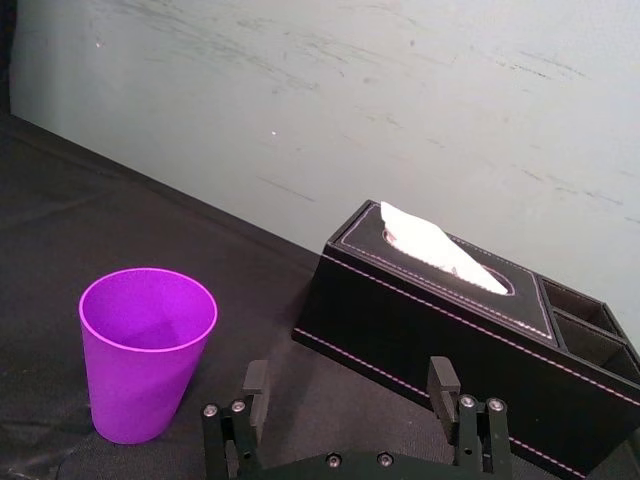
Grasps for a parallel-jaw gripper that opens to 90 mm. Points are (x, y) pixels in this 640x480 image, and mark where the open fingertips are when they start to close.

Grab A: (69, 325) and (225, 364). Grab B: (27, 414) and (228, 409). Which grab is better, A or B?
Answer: A

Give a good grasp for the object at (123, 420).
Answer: [[53, 343], [228, 349]]

